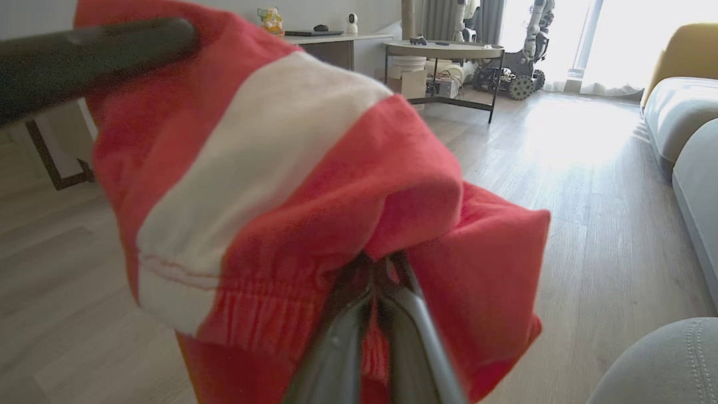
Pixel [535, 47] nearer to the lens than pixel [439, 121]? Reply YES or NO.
NO

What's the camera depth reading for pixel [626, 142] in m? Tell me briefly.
Close to 1.92 meters.

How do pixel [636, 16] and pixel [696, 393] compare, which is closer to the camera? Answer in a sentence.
Pixel [696, 393] is in front.

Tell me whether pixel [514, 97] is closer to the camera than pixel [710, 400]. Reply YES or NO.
NO

